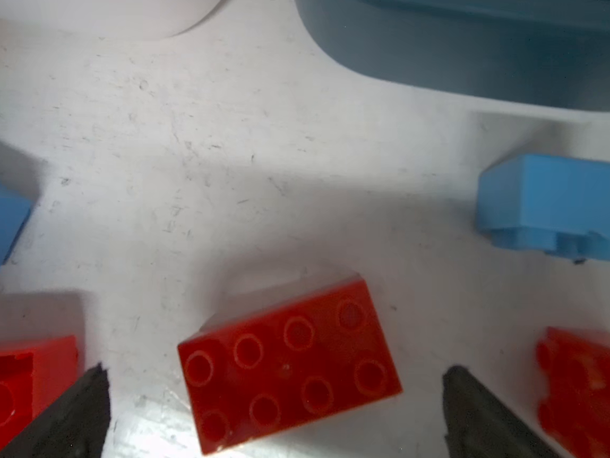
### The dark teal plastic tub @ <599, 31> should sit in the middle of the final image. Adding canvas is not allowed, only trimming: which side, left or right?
left

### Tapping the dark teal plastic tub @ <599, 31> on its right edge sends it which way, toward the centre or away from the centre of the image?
toward the centre

